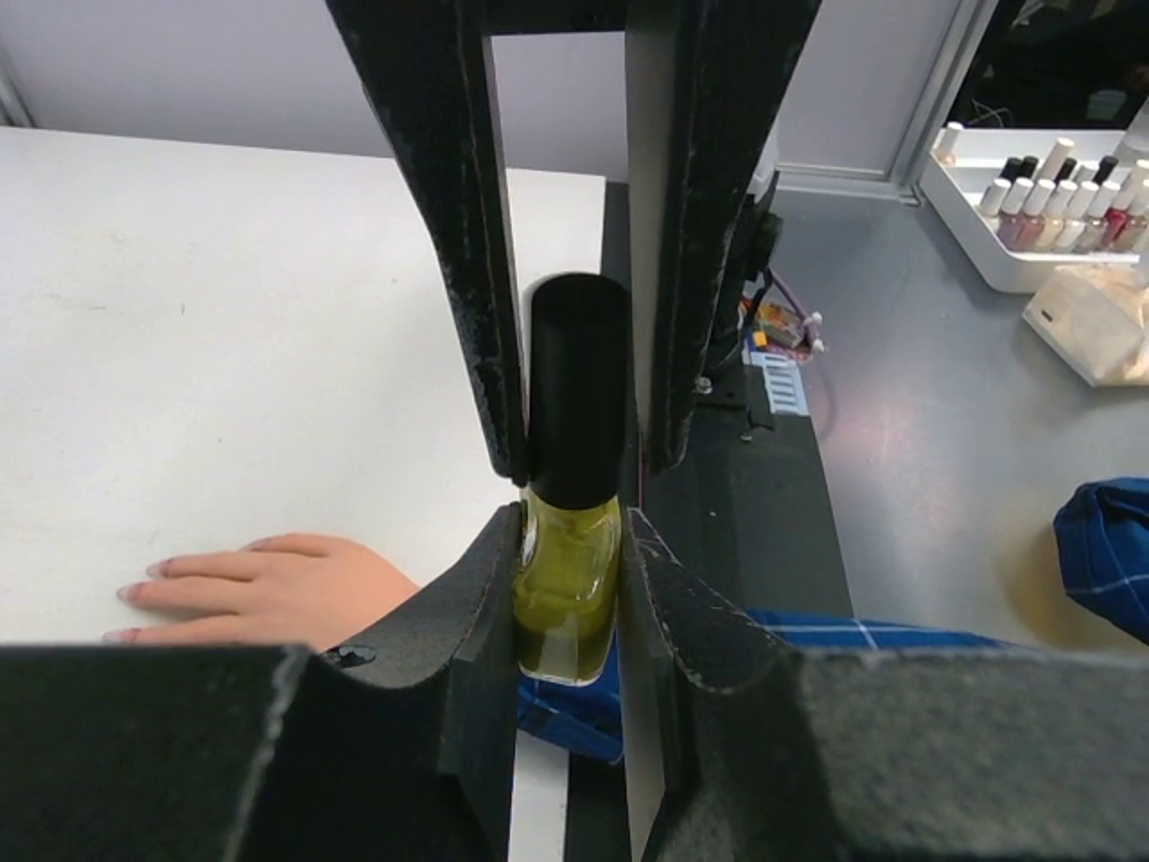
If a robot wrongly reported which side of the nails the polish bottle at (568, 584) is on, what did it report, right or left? left
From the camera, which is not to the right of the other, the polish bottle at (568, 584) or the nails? the nails
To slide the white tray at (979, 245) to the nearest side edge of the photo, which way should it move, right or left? right
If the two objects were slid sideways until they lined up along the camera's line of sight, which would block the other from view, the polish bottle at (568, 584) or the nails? the polish bottle
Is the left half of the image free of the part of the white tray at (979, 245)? yes
